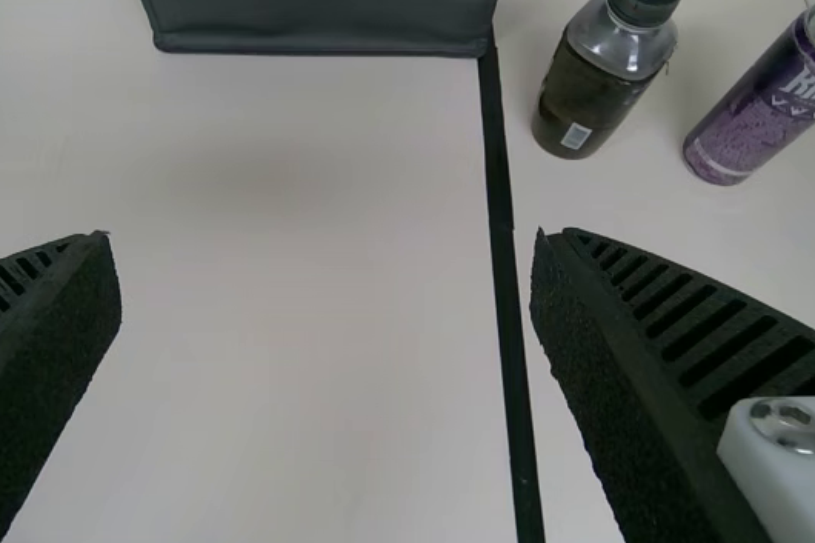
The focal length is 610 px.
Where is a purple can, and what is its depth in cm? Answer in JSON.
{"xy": [806, 74], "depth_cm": 37.1}
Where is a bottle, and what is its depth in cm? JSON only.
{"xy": [618, 40], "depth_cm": 38.3}
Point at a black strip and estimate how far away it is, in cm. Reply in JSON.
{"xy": [488, 89], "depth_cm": 52.9}
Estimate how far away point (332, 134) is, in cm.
50.6
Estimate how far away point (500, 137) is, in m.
0.508
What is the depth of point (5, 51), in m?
0.536
